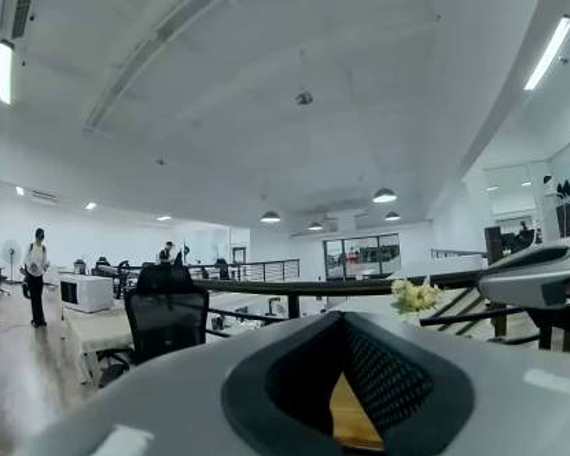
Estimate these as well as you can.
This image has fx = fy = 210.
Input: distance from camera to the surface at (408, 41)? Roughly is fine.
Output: 1.6m
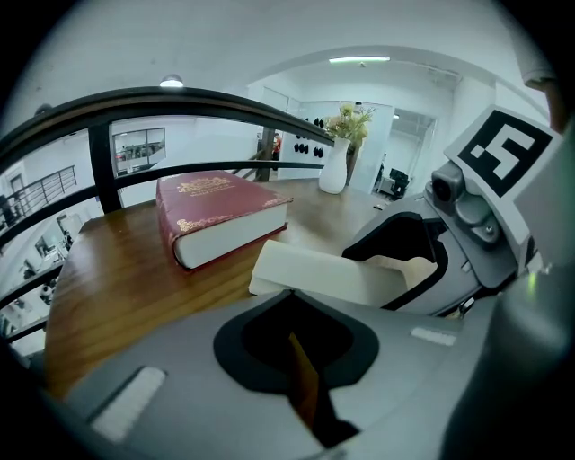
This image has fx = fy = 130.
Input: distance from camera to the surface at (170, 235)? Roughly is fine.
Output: 0.1m
